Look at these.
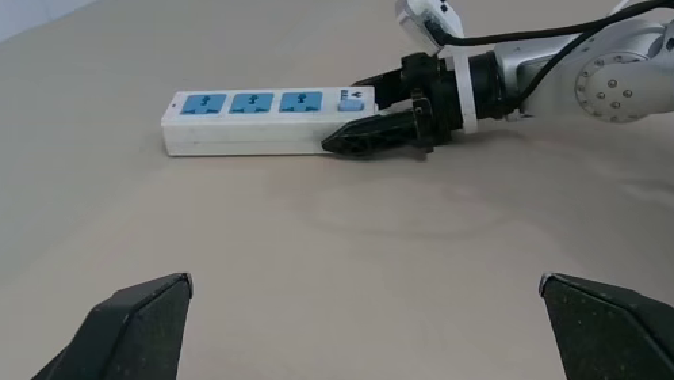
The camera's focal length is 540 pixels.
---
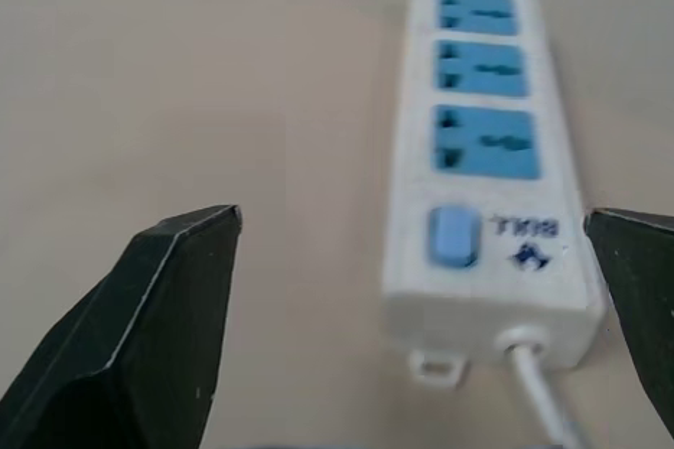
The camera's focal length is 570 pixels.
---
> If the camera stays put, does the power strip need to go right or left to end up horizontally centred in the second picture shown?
Left
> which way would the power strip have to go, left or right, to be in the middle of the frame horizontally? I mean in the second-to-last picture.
Right
